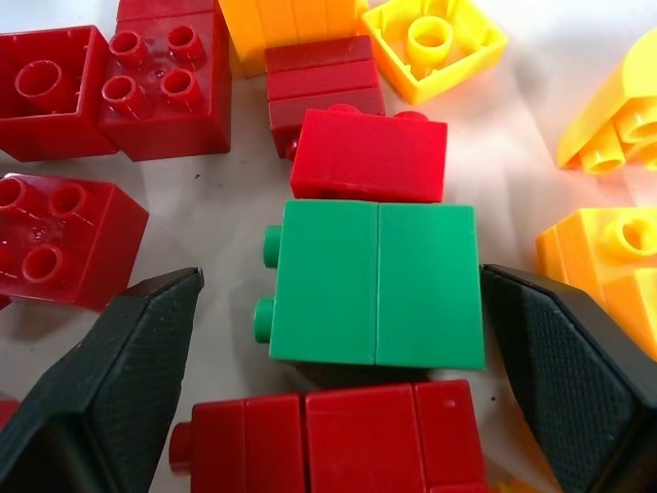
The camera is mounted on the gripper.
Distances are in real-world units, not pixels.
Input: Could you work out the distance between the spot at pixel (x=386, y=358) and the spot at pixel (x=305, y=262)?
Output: Around 0.024 m.
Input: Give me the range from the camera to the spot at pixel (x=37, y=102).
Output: Around 0.104 m.
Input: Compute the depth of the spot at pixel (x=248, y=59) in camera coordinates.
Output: Around 0.120 m.
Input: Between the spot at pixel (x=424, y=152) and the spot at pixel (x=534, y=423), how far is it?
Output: Around 0.060 m.
